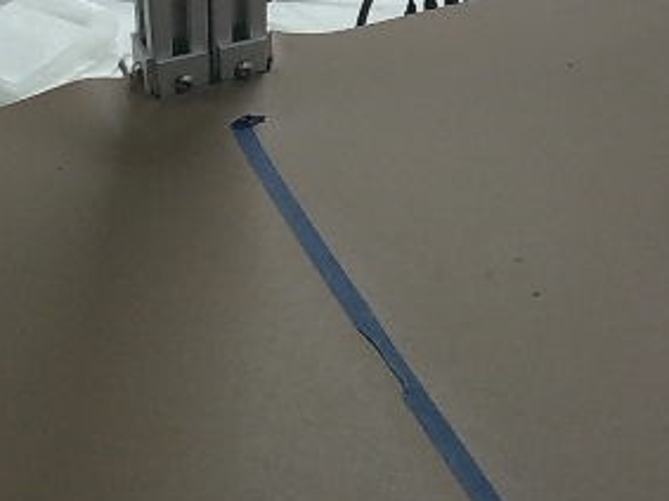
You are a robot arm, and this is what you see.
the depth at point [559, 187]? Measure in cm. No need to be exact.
52 cm.
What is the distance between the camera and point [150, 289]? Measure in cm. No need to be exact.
46 cm.
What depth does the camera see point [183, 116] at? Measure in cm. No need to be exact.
55 cm.
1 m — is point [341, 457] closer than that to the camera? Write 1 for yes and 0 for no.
1
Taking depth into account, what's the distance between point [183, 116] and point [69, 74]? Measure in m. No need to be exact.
0.21 m.
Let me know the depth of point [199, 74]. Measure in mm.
551 mm.
